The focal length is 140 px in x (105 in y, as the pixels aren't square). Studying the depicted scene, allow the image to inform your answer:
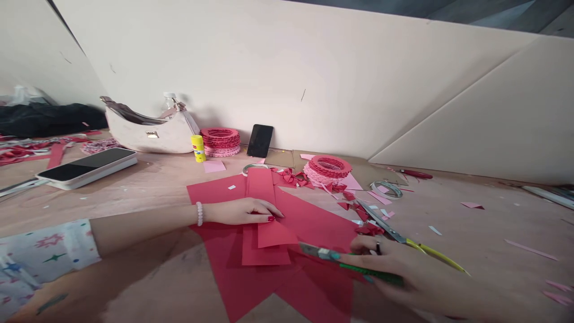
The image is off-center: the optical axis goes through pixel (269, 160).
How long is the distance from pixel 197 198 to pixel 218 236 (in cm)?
12.3

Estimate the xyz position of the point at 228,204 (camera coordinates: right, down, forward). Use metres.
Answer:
(-0.074, 0.105, 0.254)

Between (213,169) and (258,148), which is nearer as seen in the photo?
(213,169)

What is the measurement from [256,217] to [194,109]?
52.2cm

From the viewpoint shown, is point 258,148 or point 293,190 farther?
point 258,148

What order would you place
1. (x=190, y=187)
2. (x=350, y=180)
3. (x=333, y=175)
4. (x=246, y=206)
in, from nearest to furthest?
(x=246, y=206) → (x=190, y=187) → (x=333, y=175) → (x=350, y=180)

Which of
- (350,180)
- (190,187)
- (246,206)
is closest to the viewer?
(246,206)

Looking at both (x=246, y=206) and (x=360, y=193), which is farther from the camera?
(x=360, y=193)

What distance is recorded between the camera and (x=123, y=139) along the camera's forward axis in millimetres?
433

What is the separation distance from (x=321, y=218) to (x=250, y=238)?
167 millimetres

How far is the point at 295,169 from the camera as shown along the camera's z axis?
1.604ft

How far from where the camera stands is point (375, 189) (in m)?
0.443

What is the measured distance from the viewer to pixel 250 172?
42.5cm

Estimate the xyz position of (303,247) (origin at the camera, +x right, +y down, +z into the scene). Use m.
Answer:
(0.054, 0.184, 0.223)

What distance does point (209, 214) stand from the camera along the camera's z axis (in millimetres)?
239

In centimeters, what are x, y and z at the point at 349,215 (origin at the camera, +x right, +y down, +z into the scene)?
(19.1, 17.6, 33.9)

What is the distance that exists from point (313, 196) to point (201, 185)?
0.299 m

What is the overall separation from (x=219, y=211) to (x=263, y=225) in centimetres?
8.8

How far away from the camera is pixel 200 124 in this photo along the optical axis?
55.7cm

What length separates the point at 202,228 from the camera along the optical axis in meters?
0.264

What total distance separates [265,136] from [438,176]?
2.573 feet

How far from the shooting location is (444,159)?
648 mm

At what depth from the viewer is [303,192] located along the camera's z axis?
0.388 meters
